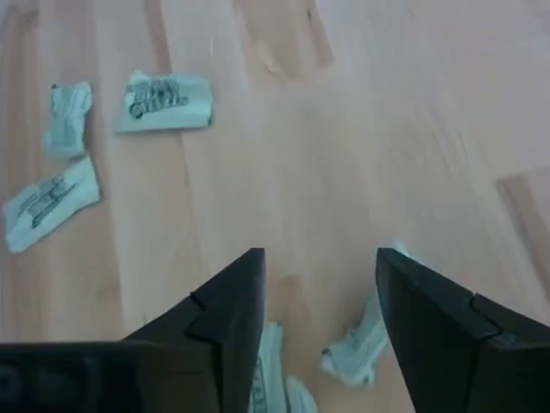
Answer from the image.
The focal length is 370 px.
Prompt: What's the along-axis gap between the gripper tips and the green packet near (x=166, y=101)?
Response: 4.3 in.

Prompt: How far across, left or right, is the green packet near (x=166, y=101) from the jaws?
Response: 3.1 in left.

